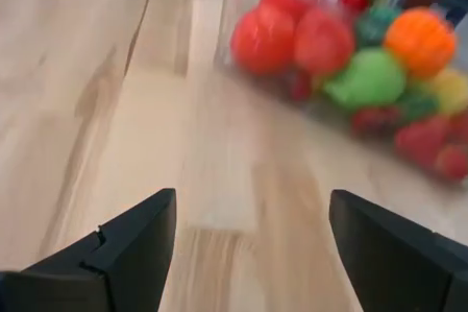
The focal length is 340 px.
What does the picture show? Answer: A blurry view past two dark gripper fingers shows a wooden surface with a pile of colorful, fruit-like items at the upper right.
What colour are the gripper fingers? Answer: The gripper fingers are black.
How much jaw opening does the produce at (358, 57) require? Report lengths in cm. No need to be exact. Answer: 5
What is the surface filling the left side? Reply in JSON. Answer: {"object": "wooden surface"}
